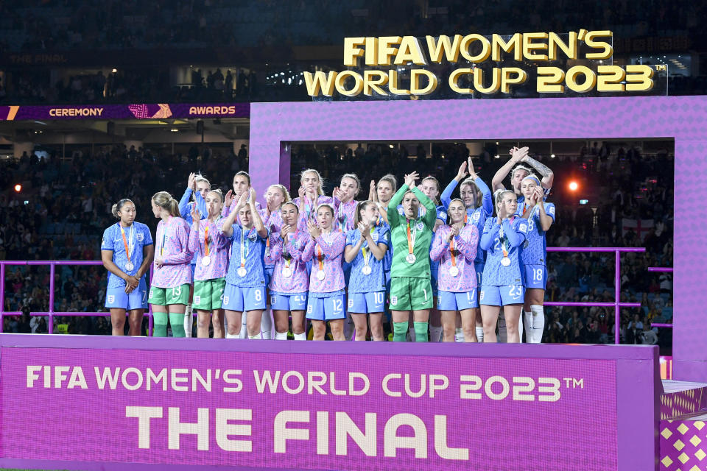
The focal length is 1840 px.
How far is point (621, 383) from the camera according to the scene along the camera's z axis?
9.91 metres

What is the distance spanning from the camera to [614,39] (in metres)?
46.6

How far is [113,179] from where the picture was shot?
1865 inches

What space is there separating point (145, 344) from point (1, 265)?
418 inches

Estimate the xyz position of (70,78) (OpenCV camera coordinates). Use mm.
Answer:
(-8241, -4576, 53531)

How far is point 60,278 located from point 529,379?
3051 cm

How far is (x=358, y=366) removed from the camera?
35.3 feet

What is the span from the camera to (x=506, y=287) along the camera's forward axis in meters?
15.6

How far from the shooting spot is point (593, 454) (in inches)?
394

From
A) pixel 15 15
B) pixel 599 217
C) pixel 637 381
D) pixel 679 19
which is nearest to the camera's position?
pixel 637 381

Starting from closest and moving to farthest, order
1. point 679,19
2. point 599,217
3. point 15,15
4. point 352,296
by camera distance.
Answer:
point 352,296, point 599,217, point 679,19, point 15,15

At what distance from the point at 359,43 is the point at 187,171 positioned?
30120 millimetres

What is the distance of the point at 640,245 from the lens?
1377 inches

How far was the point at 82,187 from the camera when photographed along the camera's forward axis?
4809 centimetres

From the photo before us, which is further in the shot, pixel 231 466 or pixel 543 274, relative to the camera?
pixel 543 274

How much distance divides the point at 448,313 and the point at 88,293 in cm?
2166

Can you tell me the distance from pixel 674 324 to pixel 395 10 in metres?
36.4

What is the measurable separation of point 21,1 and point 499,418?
1967 inches

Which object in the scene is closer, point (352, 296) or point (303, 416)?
point (303, 416)

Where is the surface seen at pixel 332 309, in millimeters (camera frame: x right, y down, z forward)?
(-179, 633, 15727)

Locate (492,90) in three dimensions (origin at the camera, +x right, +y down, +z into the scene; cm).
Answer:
(133, -140, 1767)

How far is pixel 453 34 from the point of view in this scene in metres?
49.3

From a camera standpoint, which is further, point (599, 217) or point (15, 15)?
point (15, 15)
